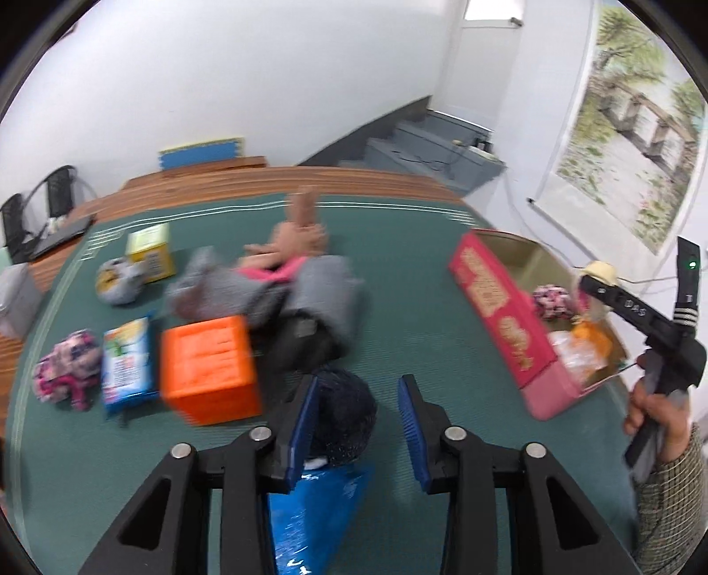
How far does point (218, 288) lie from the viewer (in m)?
0.181

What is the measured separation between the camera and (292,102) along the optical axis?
137.0cm

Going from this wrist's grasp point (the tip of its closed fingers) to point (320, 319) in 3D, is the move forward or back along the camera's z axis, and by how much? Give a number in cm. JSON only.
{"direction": "forward", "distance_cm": 5.6}

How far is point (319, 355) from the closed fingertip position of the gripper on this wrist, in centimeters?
6.3

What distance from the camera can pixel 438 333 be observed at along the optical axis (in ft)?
0.874

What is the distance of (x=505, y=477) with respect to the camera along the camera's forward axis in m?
0.061

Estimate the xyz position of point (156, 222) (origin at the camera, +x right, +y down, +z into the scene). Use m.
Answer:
(-0.317, -0.140, 0.324)

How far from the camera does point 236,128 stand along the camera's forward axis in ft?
4.462

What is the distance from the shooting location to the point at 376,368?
225mm

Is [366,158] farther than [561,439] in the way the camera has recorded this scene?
Yes

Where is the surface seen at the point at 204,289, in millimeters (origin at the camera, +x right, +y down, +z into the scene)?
(-112, -17, 175)

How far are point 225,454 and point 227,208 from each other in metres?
0.408

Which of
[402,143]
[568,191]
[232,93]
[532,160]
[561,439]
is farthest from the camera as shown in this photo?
[402,143]

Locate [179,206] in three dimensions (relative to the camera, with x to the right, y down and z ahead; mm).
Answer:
(-305, -179, 364)

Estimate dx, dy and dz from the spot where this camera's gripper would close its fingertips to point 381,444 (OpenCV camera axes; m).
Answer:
(0.017, 0.061, 0.049)

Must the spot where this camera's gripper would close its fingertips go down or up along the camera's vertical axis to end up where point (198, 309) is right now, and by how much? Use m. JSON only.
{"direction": "up", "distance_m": 0.037}

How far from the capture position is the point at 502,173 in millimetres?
1260

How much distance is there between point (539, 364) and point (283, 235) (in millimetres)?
281

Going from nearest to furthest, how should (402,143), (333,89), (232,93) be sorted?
1. (232,93)
2. (333,89)
3. (402,143)

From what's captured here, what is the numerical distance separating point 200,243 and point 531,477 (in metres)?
0.380

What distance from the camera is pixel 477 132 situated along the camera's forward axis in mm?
1313

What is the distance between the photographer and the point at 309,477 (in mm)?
131

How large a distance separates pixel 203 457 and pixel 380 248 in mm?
326

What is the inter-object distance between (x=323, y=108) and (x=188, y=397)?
1987 mm

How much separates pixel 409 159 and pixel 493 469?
184.8cm

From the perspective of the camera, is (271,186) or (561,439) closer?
(561,439)

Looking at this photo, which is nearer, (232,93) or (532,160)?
(532,160)
